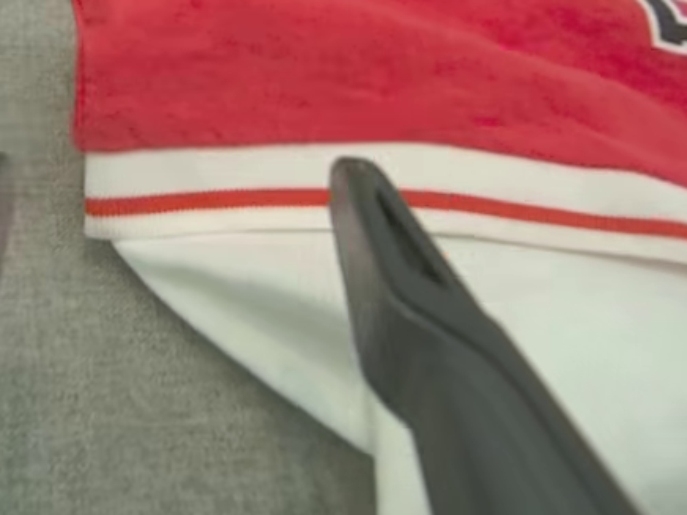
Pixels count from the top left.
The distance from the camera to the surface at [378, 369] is 0.090 meters.
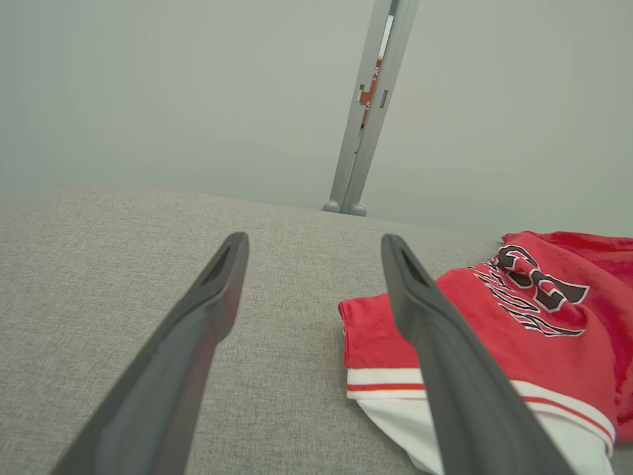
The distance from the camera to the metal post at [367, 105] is 0.655 meters.
